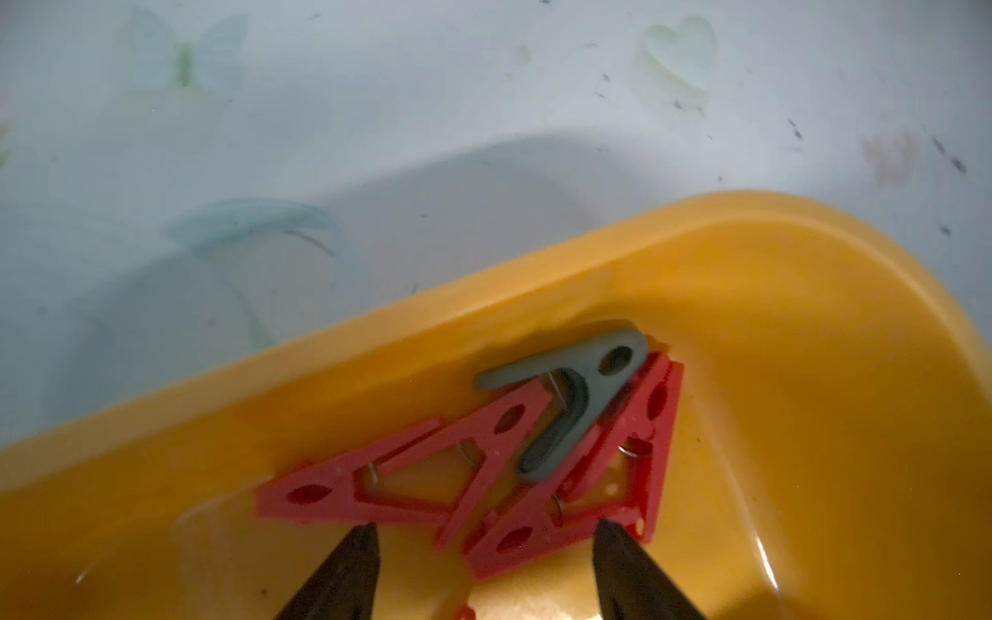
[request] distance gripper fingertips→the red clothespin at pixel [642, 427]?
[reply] 57 mm
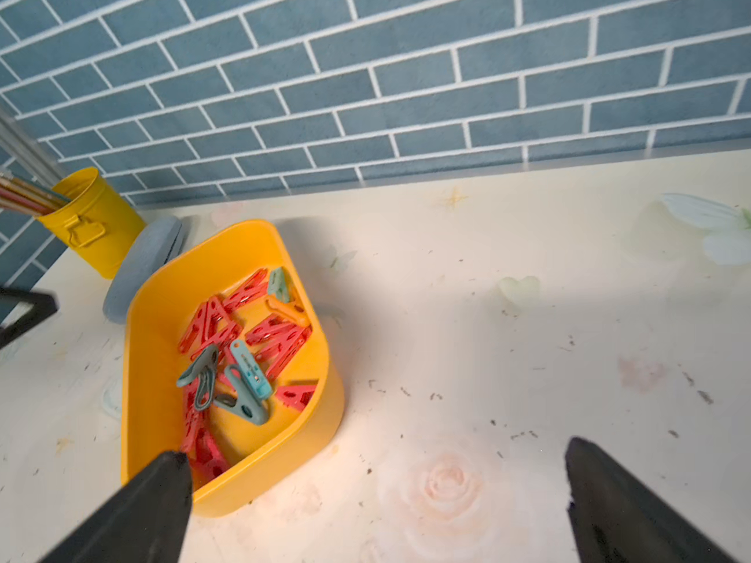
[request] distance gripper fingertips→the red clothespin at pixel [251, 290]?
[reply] 362 mm
